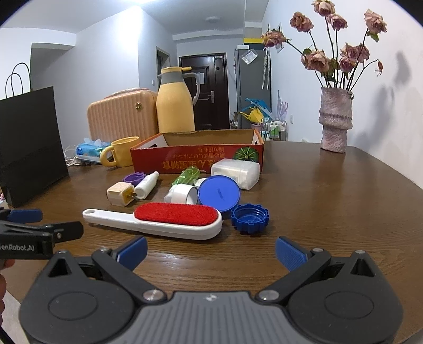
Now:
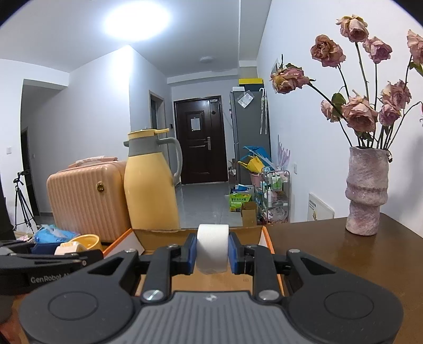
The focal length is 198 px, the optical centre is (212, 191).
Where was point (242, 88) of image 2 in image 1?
[247, 46]
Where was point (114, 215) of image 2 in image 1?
[147, 126]
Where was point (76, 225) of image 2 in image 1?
[112, 138]
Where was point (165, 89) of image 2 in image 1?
[170, 45]
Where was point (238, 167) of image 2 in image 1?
[240, 118]
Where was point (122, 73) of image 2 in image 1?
[131, 31]
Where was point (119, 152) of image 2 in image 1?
hidden
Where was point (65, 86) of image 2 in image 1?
[72, 46]
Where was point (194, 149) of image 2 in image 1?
[197, 102]
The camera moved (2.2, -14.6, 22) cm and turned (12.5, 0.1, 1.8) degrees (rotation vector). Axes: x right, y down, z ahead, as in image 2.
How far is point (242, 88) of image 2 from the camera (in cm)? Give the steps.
Same point in image 1: (247, 46)
Lens distortion: too large to triangulate
Depth ≈ 271.0 cm
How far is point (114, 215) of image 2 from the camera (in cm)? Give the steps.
Same point in image 1: (147, 126)
Lens distortion: too large to triangulate
Depth ≈ 48.7 cm
